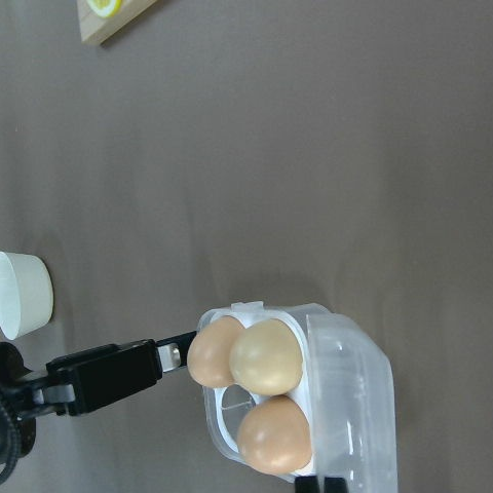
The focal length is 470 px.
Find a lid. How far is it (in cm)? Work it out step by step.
Location: (350, 374)
Opposite edges: (312, 405), (393, 401)
Apparent span = √((393 - 312)² + (405 - 401)²) = 81 px
Real span ≈ 3.7 cm
Depth = focal length × real span / apparent span = 470 × 3.7 / 81 = 21.5 cm
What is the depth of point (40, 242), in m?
0.649
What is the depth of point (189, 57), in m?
0.373
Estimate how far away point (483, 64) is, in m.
0.217
